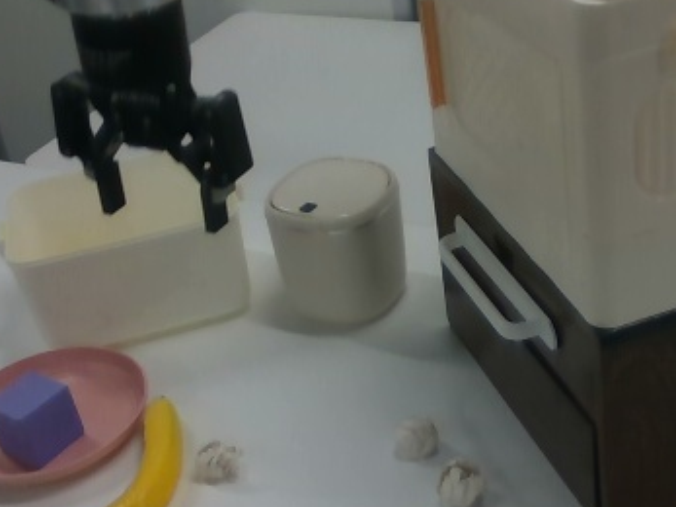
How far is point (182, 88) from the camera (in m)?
0.807
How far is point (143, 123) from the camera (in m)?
0.817
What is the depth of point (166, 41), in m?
0.785
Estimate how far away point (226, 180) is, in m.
0.820
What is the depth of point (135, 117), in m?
0.828
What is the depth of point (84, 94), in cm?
84.7
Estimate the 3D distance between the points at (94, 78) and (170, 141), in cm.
6.5
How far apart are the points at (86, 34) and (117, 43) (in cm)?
2.3
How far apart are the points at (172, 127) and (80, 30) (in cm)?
8.9
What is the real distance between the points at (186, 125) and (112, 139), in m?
0.056
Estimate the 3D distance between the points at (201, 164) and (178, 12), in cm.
10.4
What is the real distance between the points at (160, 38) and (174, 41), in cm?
1.3
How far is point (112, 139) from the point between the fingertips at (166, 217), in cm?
7.3
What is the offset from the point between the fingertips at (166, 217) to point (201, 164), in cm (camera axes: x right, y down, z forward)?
3.4, -3.4, -5.5
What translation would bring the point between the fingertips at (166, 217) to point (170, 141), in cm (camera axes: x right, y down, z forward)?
1.4, -4.9, -6.2
